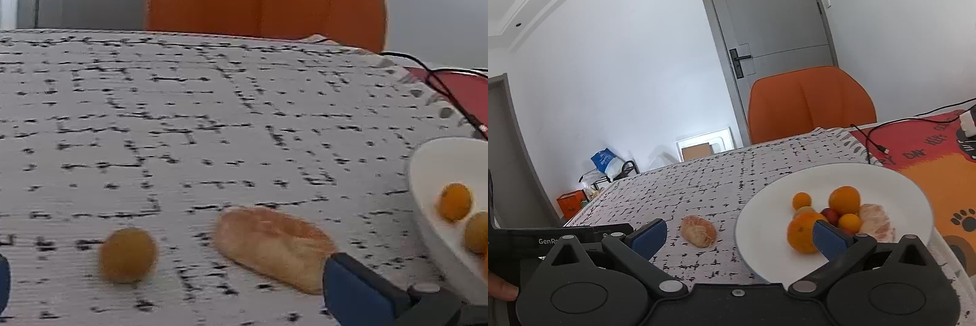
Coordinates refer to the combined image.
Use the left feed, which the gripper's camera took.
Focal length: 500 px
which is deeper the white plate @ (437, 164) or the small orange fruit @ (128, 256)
The white plate.

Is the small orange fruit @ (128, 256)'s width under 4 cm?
Yes.

